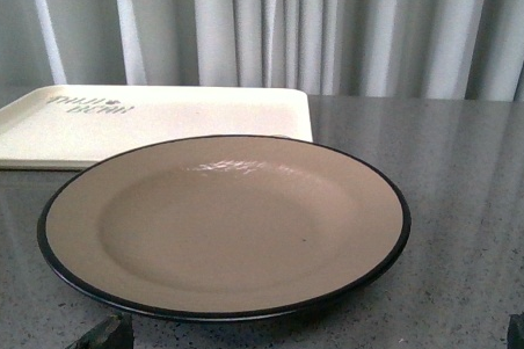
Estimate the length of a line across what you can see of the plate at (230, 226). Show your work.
Actual size ≈ 21.1 cm
Edge pixels: (38, 228), (409, 228)
Apparent size = 409 - 38 = 371 px
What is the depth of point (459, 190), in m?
0.418
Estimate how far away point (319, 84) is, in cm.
68.8
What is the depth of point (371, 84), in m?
0.696
